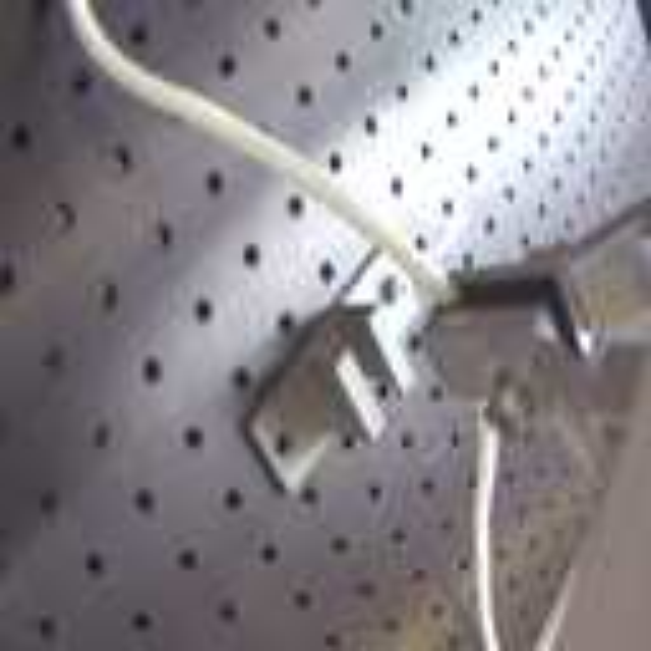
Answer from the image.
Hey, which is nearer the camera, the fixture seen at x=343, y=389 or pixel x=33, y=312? Of the fixture seen at x=343, y=389 and pixel x=33, y=312, the camera is closer to pixel x=33, y=312.
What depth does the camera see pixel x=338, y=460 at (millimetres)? Pixel x=338, y=460 has a depth from the camera of 227 mm.
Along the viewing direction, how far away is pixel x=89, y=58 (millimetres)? Seen from the camera, pixel x=89, y=58 lies at a depth of 159 mm.
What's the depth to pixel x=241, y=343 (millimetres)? In camera coordinates, pixel x=241, y=343 has a depth of 199 mm.
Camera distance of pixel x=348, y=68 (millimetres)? From the viewpoint of this photo, pixel x=348, y=68 is 222 mm away.
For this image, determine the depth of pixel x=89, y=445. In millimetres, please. In this image, the depth of pixel x=89, y=445 is roughly 167 mm.
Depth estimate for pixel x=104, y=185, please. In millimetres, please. Measured from the camera, pixel x=104, y=185 is 166 mm away.
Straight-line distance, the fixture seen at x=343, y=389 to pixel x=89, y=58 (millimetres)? The distance separating the fixture seen at x=343, y=389 and pixel x=89, y=58 is roughly 126 mm.
